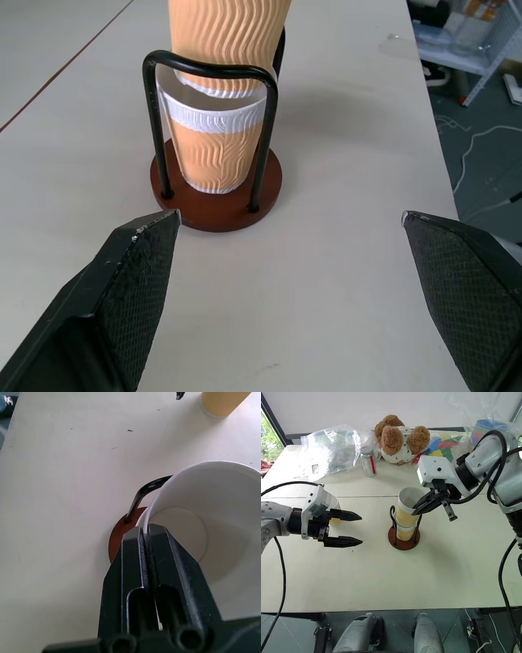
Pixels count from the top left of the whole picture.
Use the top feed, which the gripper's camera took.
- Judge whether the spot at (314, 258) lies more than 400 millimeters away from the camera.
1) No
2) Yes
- 1
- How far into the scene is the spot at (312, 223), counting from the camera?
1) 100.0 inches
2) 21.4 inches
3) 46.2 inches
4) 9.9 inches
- 4
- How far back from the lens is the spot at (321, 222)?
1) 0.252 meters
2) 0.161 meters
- 1
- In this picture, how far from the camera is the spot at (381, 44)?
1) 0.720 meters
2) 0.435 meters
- 2
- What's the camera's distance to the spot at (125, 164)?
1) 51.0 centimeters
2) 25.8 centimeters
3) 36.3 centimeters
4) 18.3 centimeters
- 2
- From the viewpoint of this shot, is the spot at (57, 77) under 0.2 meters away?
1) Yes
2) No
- 2
